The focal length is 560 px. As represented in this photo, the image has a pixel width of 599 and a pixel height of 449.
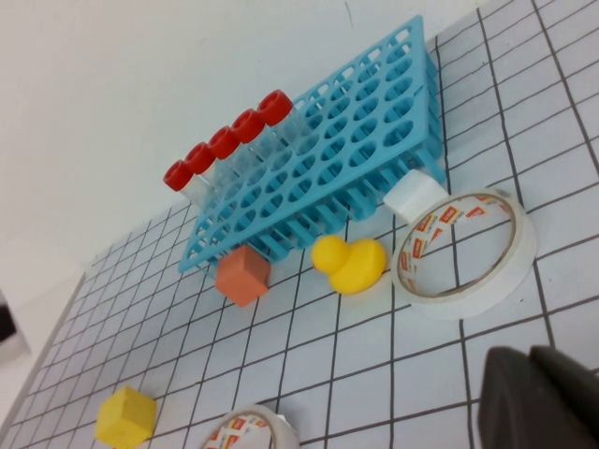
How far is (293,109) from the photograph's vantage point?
1.506ft

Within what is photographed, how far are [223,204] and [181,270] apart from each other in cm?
7.0

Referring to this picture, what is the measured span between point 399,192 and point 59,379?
0.450 meters

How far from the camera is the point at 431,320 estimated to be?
0.325 metres

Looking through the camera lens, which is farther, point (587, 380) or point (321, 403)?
point (321, 403)

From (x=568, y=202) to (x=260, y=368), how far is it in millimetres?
225

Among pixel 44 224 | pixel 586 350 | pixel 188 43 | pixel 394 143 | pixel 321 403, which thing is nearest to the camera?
pixel 586 350

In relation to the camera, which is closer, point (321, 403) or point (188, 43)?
point (321, 403)

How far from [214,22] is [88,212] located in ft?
1.183

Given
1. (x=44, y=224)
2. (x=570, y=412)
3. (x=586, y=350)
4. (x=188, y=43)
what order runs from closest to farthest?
(x=570, y=412) → (x=586, y=350) → (x=188, y=43) → (x=44, y=224)

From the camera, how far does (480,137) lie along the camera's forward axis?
1.313 feet

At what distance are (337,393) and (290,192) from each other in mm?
169

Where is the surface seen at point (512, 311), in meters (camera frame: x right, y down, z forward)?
(0.114, 0.042, 0.295)

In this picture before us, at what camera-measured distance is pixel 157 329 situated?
0.544 m

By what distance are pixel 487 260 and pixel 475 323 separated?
4.1 cm

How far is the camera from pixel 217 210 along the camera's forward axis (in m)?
0.510

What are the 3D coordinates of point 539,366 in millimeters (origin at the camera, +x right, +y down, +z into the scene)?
(44, 24, 102)

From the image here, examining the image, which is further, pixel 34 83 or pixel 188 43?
pixel 34 83

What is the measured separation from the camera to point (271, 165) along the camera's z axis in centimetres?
48.6

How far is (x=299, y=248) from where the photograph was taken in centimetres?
45.7

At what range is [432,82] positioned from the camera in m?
0.466

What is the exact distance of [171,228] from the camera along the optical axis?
0.694 metres

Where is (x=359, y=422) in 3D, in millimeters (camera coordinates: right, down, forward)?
(37, 106, 314)
